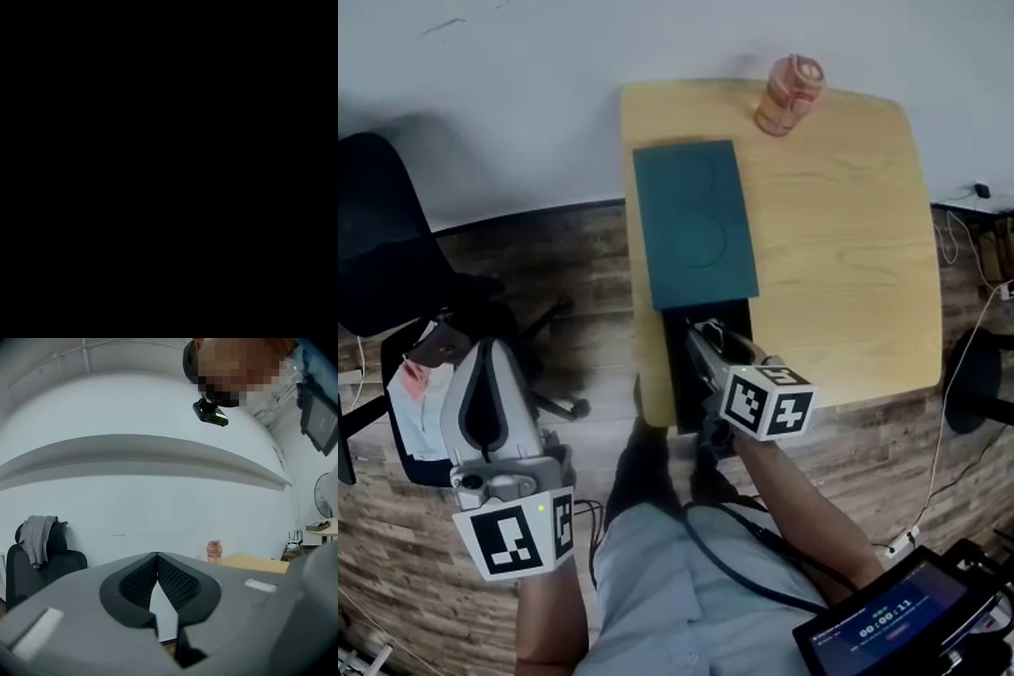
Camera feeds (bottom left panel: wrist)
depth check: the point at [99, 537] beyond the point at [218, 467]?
no

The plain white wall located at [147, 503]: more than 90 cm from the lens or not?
no

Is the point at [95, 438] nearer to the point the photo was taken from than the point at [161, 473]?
yes

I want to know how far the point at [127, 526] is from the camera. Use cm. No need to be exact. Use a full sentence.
In camera coordinates, the point at [127, 526] has a depth of 50 cm.

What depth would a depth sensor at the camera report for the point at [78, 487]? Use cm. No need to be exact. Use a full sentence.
The camera sees the point at [78, 487] at a depth of 44 cm.

